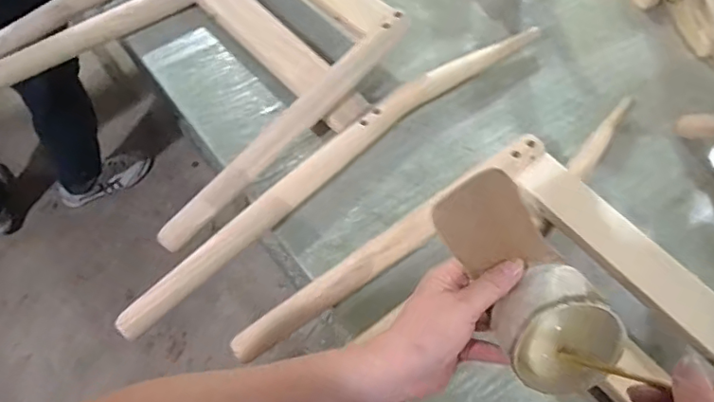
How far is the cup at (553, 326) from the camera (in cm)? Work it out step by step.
Opposite edges: (518, 283), (599, 382)
Physical span ~ 9.4 cm
Span in the image = sqrt((599 - 518)**2 + (382 - 283)**2) = 128 px
Focal length ~ 540 px
Distance = focal length * physical span / span in the image = 540 * 9.4 / 128 = 39.7 cm
